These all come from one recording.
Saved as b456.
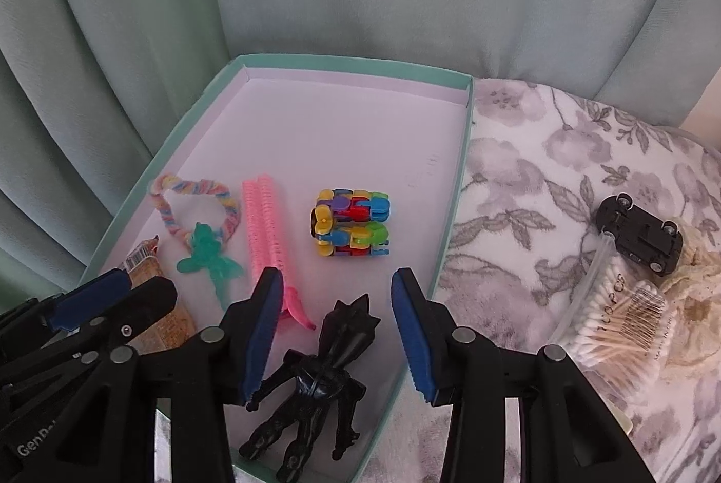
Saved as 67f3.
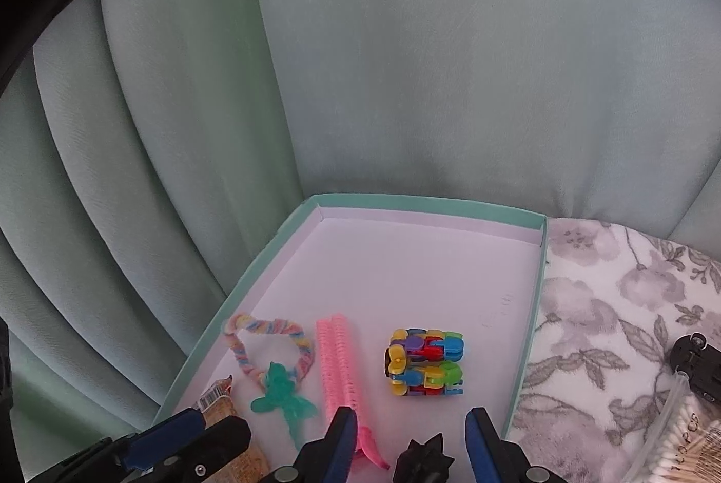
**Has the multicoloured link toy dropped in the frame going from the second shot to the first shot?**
No.

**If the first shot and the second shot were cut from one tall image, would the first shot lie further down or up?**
Down.

